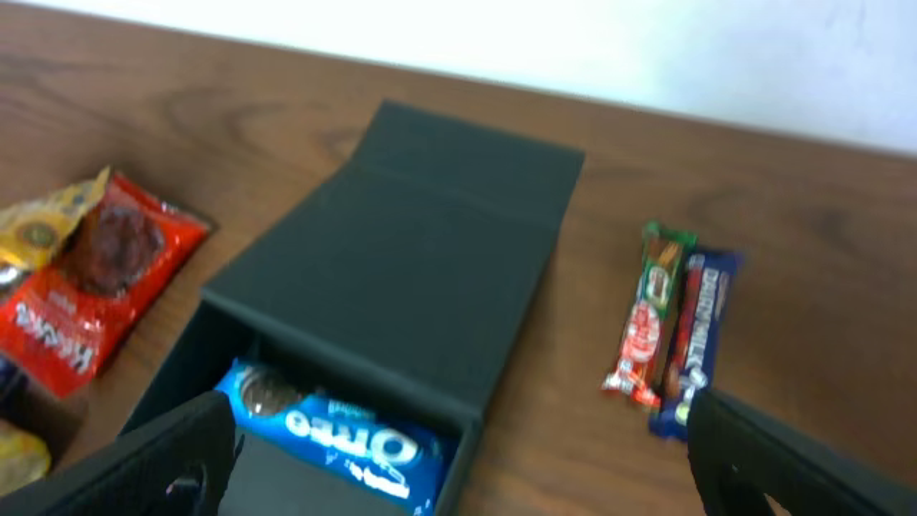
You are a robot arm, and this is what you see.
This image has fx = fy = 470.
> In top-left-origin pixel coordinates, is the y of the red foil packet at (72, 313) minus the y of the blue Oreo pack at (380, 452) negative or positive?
negative
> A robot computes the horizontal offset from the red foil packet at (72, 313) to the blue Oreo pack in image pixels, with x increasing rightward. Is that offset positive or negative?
positive
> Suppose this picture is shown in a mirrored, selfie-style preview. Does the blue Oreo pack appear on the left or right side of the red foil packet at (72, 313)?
left
